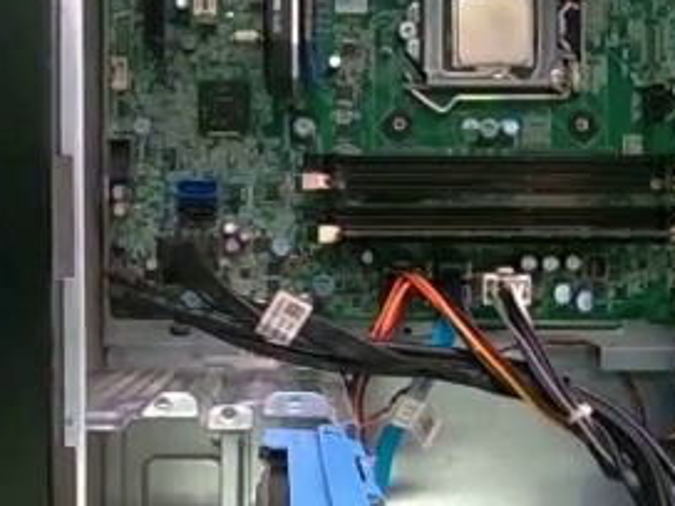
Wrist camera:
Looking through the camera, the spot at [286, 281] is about 401 mm away.
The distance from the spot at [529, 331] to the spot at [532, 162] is 78 mm.
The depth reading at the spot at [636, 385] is 420 mm.
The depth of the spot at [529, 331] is 363 mm.
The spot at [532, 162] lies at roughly 405 mm from the camera.
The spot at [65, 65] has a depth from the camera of 251 mm.
